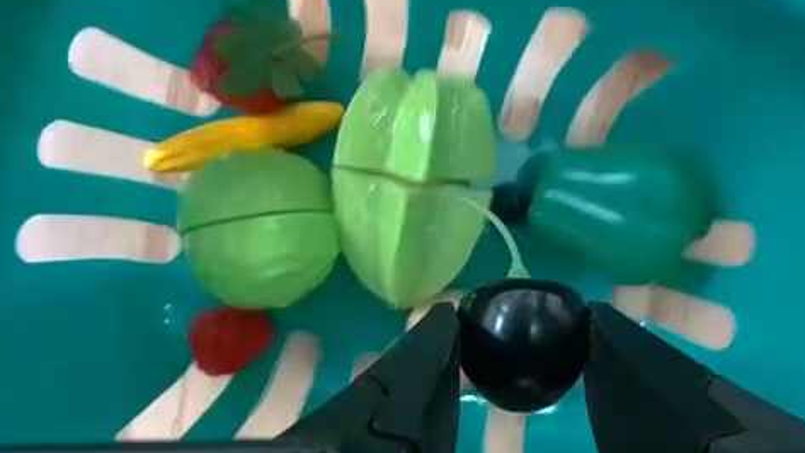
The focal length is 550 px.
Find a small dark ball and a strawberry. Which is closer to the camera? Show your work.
Small dark ball: pixel (523, 317), depth ≈ 9.7 cm
Strawberry: pixel (251, 68), depth ≈ 17.3 cm
Depths: 9.7 < 17.3
Closer to the camera: small dark ball
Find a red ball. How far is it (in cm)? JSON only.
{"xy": [232, 331], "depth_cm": 18.4}
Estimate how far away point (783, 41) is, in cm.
12.5
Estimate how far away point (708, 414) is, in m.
0.06
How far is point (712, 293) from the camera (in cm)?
17.9
